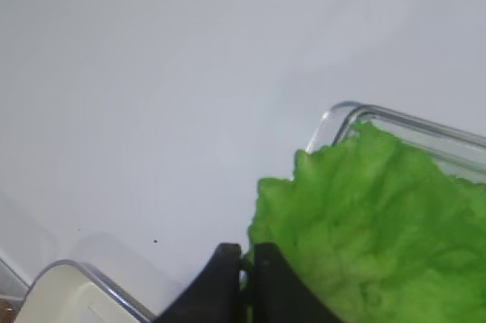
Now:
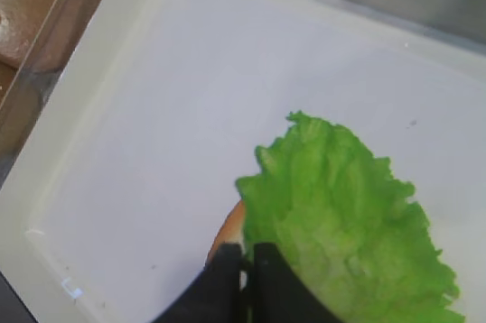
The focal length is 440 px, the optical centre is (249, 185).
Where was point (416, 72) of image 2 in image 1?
out of view
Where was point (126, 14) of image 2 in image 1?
out of view
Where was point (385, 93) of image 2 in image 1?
out of view
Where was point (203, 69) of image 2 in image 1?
out of view
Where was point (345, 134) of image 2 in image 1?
moved
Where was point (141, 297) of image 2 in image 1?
out of view
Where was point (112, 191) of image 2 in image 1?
out of view
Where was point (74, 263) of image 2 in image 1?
out of view
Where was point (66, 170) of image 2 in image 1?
out of view
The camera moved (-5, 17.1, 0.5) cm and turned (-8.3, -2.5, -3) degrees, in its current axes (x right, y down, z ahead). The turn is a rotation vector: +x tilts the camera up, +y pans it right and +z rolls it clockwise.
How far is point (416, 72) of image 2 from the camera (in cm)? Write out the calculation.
Match in image 1: out of view, so can't triangulate
Estimated depth ≈ 20.3 cm
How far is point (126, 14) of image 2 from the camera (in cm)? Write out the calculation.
Match in image 1: out of view, so can't triangulate
Estimated depth ≈ 30.2 cm
